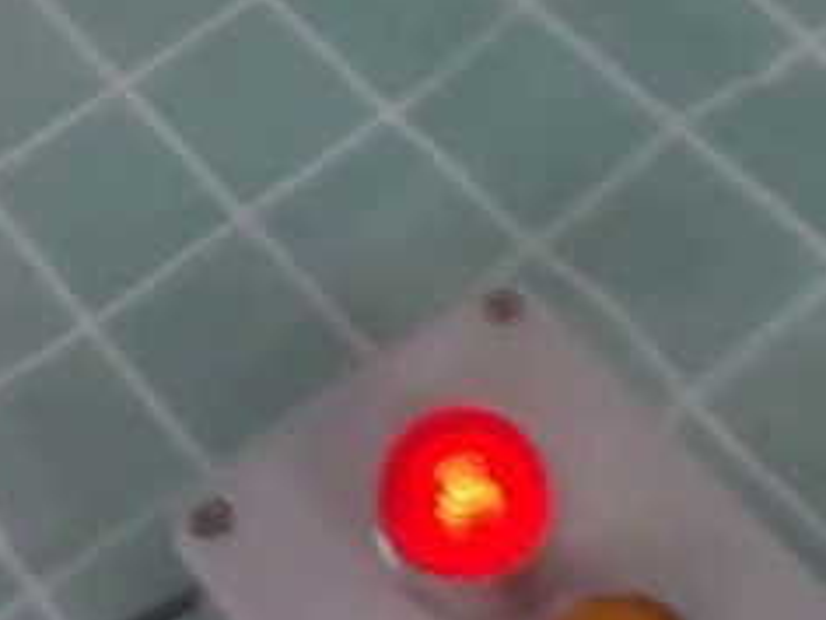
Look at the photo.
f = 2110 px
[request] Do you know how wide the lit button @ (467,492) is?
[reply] 2.6 cm.
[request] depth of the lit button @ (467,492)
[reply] 32.2 cm.
